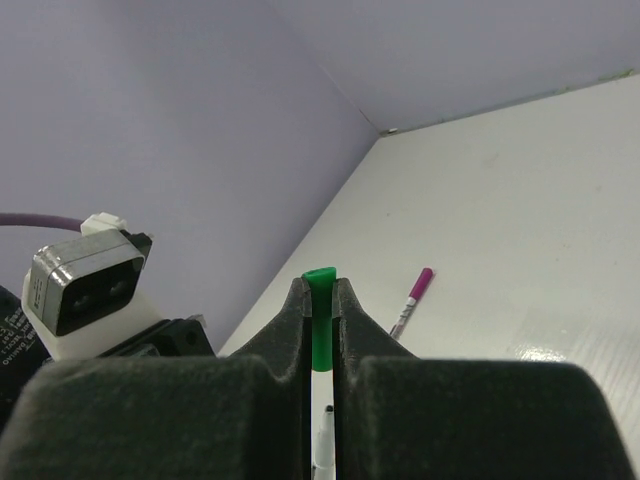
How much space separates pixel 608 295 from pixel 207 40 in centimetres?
74.6

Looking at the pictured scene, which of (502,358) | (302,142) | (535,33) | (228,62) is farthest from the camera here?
(302,142)

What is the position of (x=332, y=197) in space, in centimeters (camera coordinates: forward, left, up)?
(88.7, -1.3, 10.7)

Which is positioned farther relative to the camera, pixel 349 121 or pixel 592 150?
pixel 349 121

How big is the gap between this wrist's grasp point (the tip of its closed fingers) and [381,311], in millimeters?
357

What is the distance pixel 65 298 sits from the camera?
16.8 cm

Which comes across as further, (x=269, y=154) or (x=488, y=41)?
(x=269, y=154)

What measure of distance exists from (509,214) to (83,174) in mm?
666

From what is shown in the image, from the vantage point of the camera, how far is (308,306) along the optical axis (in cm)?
11.2

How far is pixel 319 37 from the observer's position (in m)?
0.77

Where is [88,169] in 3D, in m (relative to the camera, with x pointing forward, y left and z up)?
(0.666, 0.408, 0.130)

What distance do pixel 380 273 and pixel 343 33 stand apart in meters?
0.47

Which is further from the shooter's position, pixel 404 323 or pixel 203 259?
pixel 203 259

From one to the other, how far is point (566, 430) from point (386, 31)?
731 millimetres

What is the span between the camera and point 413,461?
0.097 ft

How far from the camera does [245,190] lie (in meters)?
0.80

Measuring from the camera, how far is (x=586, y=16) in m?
0.45

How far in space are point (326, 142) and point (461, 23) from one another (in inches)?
14.78

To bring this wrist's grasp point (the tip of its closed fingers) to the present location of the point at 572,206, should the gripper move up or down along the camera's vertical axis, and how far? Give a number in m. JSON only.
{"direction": "up", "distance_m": 0.054}

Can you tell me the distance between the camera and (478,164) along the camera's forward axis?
0.55m

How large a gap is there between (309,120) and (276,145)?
9.4 centimetres

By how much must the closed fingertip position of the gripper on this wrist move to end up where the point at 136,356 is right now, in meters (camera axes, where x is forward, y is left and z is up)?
(0.040, 0.091, -0.038)

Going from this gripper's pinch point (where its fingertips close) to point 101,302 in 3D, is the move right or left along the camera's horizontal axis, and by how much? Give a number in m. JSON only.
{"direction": "left", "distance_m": 0.109}

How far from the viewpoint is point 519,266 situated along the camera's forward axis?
0.39 meters

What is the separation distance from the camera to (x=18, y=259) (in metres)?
0.63

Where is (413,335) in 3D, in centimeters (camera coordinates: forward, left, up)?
(42.9, -9.5, -9.9)

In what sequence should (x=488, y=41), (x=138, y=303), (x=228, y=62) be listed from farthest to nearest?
(x=228, y=62) → (x=488, y=41) → (x=138, y=303)
